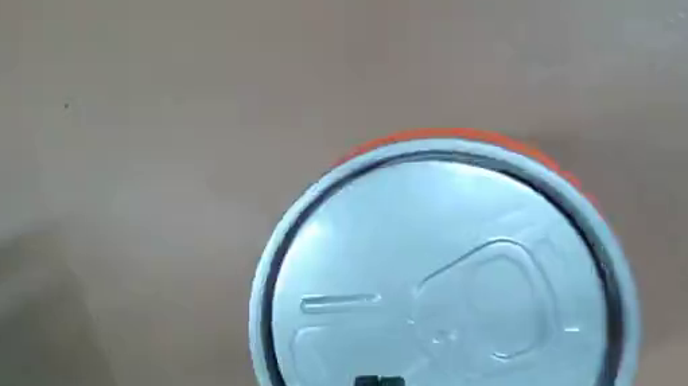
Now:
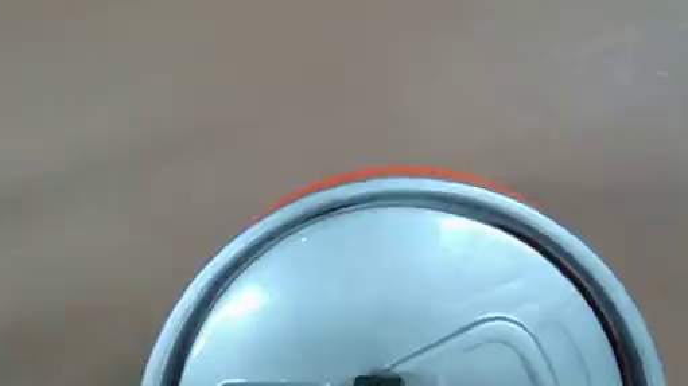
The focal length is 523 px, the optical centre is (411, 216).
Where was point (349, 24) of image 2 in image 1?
[390, 1]
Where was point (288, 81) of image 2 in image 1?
[342, 57]
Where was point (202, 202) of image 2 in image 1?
[279, 167]
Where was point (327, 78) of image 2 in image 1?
[375, 51]
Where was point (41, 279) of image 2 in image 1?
[160, 237]
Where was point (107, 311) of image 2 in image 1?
[212, 261]
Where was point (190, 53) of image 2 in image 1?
[258, 40]
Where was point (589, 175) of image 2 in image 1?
[616, 118]
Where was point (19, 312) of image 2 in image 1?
[147, 265]
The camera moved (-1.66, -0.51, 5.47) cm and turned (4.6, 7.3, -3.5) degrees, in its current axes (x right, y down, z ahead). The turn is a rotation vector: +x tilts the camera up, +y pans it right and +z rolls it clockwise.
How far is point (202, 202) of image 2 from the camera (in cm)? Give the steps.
Same point in image 1: (279, 167)
Lens distortion: small
Corrected for the turn = (279, 167) rotated by (-4.6, -7.3, 3.5) degrees = (208, 198)
Shift in x = 208 − 202 = 6 px, too small to triangulate
Depth by eye ≈ 35.4 cm
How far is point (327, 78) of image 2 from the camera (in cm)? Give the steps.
Same point in image 1: (375, 51)
Lens distortion: small
Corrected for the turn = (375, 51) rotated by (-4.6, -7.3, 3.5) degrees = (318, 90)
Shift in y = 90 − 78 = 12 px
Pixels from centre = 90 − 216 = -126 px
Depth = (focal length × move down − pixels from centre × move ahead) ÷ shift = (523 × (-0.51) − (-126) × 5.47) ÷ 12 = (-266.73 − (-689.22)) ÷ 12 = 422.49 ÷ 12 = 35.2 cm
